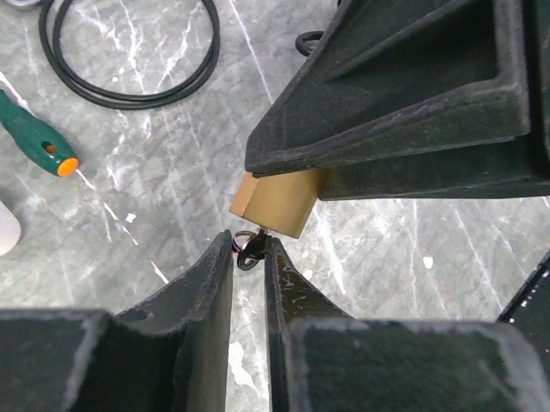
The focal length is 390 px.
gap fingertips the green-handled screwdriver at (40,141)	205 mm.
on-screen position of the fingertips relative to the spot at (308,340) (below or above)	Above.
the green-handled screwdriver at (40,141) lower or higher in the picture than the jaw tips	Higher.
